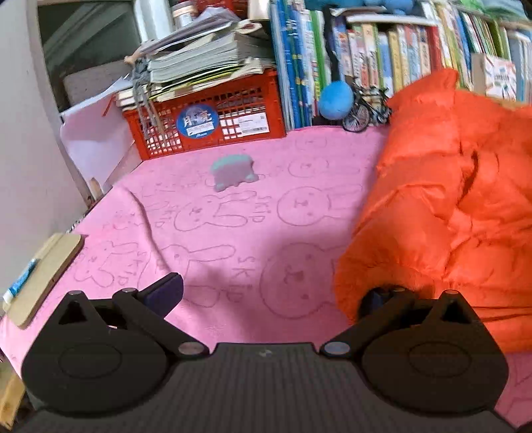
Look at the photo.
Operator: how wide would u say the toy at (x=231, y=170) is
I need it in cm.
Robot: Width-wise, the toy at (x=231, y=170) comes in at 5.6cm.
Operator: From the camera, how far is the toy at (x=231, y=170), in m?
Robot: The distance between the lens and the toy at (x=231, y=170) is 0.345m.
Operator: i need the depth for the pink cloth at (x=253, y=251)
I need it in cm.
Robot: The camera is separated from the pink cloth at (x=253, y=251) by 21.9cm.
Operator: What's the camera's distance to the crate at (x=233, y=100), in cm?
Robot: From where the picture was taken, the crate at (x=233, y=100) is about 44.6cm away.
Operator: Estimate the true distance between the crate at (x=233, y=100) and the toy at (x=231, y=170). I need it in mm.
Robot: Straight-line distance, the crate at (x=233, y=100) to the toy at (x=231, y=170): 191mm.
